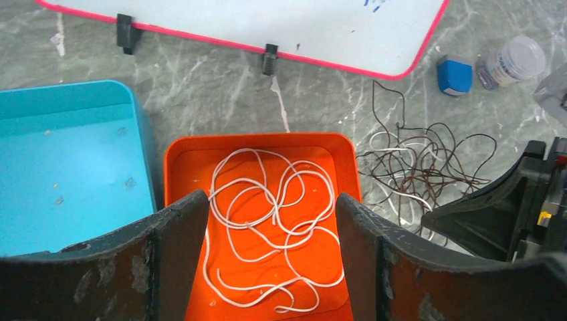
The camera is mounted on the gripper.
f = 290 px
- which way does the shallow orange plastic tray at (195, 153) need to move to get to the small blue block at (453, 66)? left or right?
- Right
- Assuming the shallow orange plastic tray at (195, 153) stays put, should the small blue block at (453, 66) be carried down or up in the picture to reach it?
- Down
